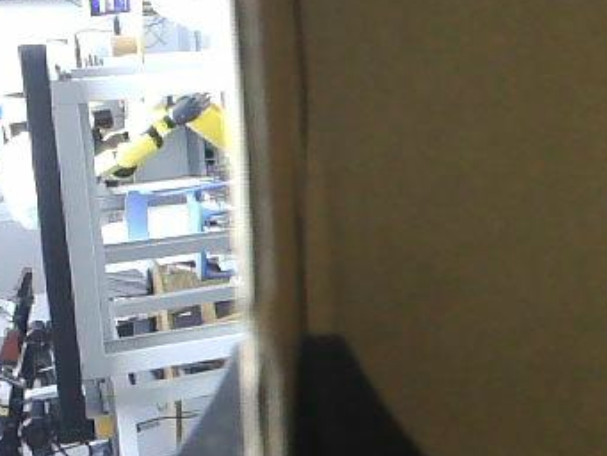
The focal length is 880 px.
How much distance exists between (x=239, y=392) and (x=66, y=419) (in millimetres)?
1890

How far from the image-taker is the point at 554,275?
0.420 feet

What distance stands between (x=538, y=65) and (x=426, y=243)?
29 millimetres

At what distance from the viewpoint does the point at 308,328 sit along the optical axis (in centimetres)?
12.0

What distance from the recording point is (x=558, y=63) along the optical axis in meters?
0.12

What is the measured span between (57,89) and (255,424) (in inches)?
65.50

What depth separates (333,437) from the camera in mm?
91

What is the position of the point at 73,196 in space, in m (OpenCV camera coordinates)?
(-0.455, -0.062, 1.735)

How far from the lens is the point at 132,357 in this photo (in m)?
2.05

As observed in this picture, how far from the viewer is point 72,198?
5.698 ft

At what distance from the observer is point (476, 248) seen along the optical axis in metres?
0.12

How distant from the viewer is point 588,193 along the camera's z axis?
0.414 ft

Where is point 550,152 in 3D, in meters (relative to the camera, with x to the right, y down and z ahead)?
(0.035, -0.011, 0.124)

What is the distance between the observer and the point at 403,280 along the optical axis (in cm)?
12.4

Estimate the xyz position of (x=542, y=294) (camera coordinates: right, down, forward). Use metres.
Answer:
(0.034, 0.009, 0.128)
